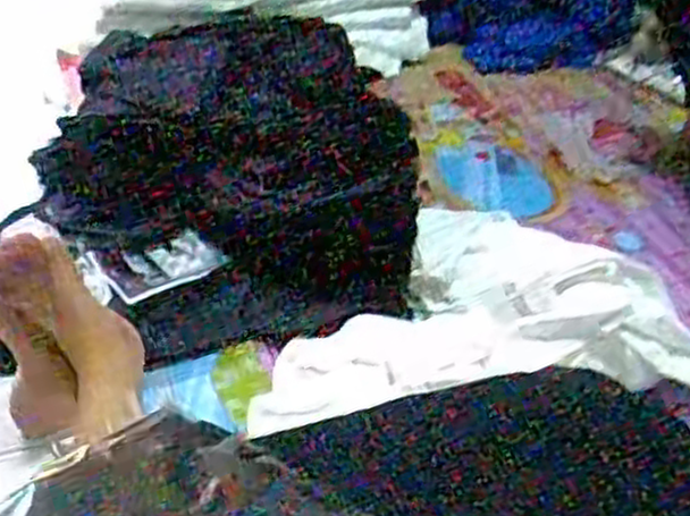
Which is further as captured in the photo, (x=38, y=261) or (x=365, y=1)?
(x=365, y=1)

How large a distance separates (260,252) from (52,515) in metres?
0.732

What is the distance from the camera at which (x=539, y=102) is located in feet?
5.439

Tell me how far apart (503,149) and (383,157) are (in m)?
0.366

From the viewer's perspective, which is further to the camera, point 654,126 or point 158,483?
point 654,126

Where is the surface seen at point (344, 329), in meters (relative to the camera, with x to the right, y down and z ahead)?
(-0.001, 0.080, 0.998)

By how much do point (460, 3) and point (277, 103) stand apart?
620mm

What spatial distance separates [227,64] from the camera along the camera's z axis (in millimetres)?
1310

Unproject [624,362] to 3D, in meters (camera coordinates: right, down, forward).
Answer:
(0.303, 0.114, 0.983)

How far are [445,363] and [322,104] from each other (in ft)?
1.474

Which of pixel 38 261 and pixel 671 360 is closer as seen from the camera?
pixel 38 261

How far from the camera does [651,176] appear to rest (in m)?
1.388

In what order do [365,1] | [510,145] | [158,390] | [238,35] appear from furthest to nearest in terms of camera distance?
[365,1] → [510,145] → [238,35] → [158,390]

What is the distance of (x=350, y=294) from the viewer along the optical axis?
3.716 ft

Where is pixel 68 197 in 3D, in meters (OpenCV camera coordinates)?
(-0.364, -0.078, 1.191)

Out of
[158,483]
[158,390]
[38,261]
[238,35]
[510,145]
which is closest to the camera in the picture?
[158,483]

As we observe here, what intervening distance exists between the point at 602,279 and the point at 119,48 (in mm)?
750

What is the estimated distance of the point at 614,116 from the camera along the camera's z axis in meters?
1.613

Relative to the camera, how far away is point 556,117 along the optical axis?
161.9cm

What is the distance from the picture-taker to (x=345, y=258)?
114.3 centimetres

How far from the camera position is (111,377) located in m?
0.846

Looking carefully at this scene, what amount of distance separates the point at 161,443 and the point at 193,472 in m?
0.025

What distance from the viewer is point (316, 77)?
4.190ft
